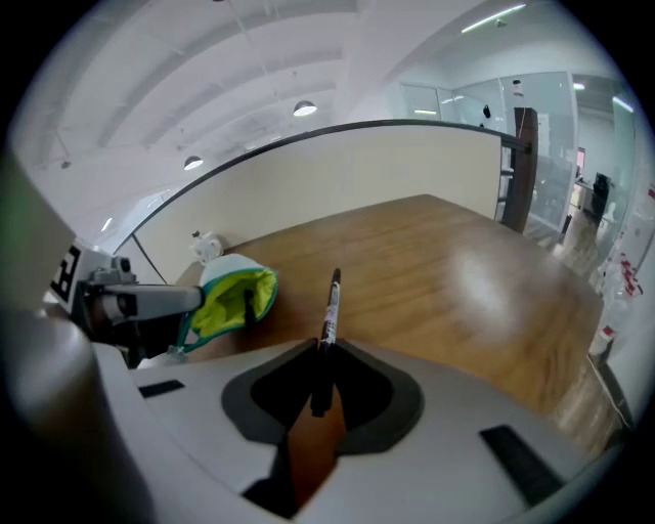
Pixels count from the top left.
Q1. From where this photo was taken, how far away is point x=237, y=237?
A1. 51.2 centimeters

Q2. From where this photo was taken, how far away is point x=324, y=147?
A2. 40.1 centimeters

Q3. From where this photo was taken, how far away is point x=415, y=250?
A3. 25.2 centimeters

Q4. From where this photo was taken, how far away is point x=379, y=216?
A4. 41.1 centimeters

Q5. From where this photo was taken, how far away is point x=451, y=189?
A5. 49.8 centimeters

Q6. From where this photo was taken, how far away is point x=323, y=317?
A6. 18.8 centimeters

